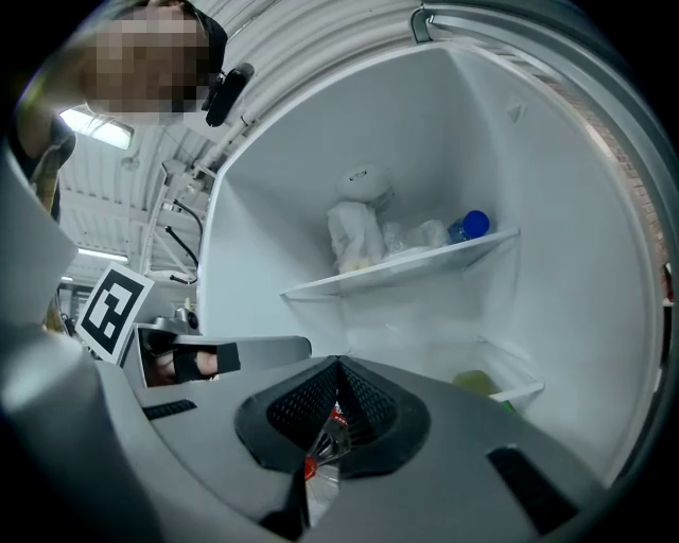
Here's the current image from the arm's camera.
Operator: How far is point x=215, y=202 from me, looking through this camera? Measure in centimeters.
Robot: 22
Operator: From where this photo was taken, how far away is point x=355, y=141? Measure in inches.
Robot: 9
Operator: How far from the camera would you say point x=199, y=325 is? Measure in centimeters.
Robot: 18
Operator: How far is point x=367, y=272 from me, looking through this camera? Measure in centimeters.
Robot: 23
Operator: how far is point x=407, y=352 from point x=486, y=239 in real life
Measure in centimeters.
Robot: 38
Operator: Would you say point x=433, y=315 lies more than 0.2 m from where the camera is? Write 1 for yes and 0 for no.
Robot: 1
